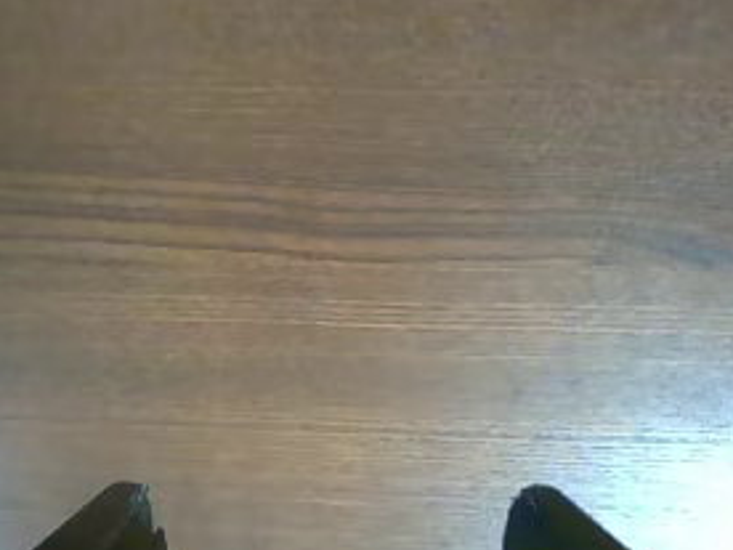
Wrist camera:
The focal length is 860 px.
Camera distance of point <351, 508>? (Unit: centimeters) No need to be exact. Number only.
37
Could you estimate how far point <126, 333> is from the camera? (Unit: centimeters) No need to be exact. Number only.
36
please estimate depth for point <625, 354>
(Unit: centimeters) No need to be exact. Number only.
36
